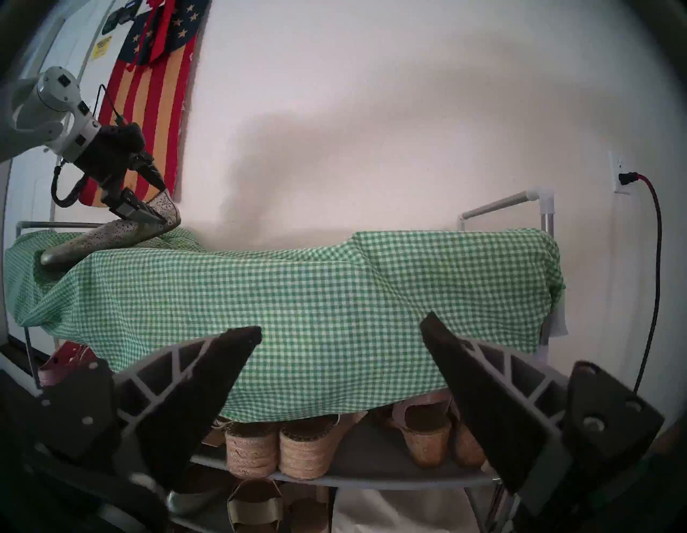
Input: please estimate depth for pixel (547, 306)
No need to be exact.
Output: Approx. 22 centimetres.
Input: What is the depth value of pixel (430, 157)? No need to be exact.
Output: Approx. 56 centimetres.
Input: Is pixel (377, 510) less than 20 centimetres out from the lens? (yes/no)
Output: No.
Input: I'd like to know which is nearer the camera: pixel (222, 508) or pixel (309, 266).
Output: Pixel (309, 266).
Input: In this picture, how far from the camera is pixel (420, 90)? No need to be exact.
Output: Approx. 56 centimetres.
Input: depth from camera for pixel (227, 264)
No need to be exact.
Output: Approx. 24 centimetres.
